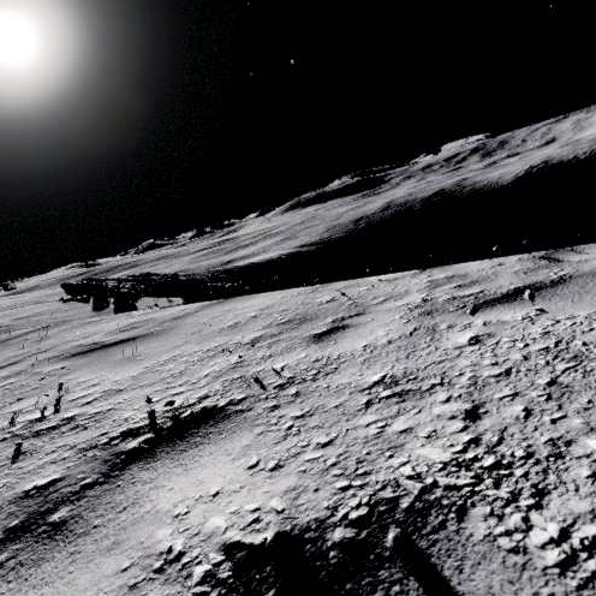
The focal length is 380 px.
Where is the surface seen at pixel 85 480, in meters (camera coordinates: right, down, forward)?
(-0.78, 0.67, 1.50)

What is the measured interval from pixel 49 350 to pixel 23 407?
241cm

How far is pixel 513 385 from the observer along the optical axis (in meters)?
1.34

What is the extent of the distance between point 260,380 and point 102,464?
0.81m

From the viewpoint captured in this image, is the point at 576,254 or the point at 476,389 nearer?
the point at 476,389

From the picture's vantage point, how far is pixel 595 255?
10.3ft

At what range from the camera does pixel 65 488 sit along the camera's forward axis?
1.48m

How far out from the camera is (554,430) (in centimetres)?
104

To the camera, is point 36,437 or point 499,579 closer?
point 499,579

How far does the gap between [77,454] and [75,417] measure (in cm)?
64

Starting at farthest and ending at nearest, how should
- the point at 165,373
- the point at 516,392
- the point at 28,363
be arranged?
the point at 28,363 > the point at 165,373 > the point at 516,392

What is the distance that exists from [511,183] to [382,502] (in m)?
89.8

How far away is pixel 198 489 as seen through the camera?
1228 millimetres

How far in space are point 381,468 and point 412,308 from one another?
1.96m

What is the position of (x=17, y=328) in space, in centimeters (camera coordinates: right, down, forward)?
(-868, 94, 1252)

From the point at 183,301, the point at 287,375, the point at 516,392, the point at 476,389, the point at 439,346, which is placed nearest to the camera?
the point at 516,392

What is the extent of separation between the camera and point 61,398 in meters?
2.86

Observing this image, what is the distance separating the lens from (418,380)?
159 cm

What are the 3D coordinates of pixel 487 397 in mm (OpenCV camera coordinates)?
(658, 343, 1310)

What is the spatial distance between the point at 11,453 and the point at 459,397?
2.11m

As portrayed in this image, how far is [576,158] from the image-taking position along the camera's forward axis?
70564 millimetres

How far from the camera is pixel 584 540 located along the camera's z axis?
72 centimetres

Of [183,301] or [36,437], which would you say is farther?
[183,301]
